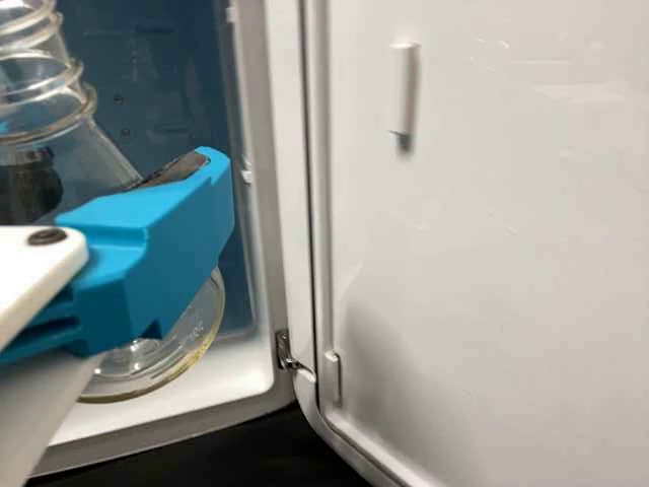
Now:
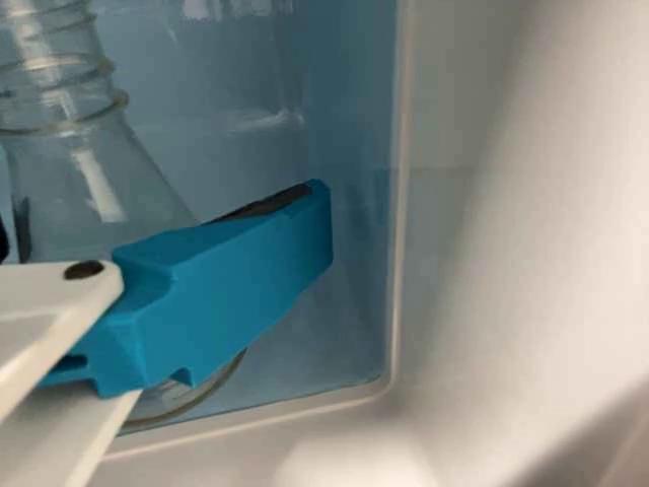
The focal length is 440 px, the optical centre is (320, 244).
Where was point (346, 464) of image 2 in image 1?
[239, 364]
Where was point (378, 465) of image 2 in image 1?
[253, 362]
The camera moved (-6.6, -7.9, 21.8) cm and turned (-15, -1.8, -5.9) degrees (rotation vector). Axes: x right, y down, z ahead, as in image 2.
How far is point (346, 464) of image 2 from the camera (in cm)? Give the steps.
In image 1: (239, 364)
Lens distortion: small
Without the rotation = (239, 364) rotated by (15, 1.8, 5.9) degrees = (250, 238)
Disparity in y = 238 - 464 = -226 px
Pixels from centre = 238 - 244 = -6 px
Depth = (focal length × move down - pixels from centre × move ahead) / disparity = (440 × (-7.9) - (-6) × 21.8) / (-226) = (-3476 - (-130.8)) / (-226) = -3345.2 / (-226) = 14.8 cm
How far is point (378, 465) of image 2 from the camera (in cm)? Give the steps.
In image 1: (253, 362)
Lens distortion: small
Without the rotation = (253, 362) rotated by (15, 1.8, 5.9) degrees = (264, 238)
Disparity in y = 238 - 465 = -227 px
Pixels from centre = 238 - 244 = -6 px
Depth = (focal length × move down - pixels from centre × move ahead) / disparity = (440 × (-7.9) - (-6) × 21.8) / (-227) = (-3476 - (-130.8)) / (-227) = -3345.2 / (-227) = 14.7 cm
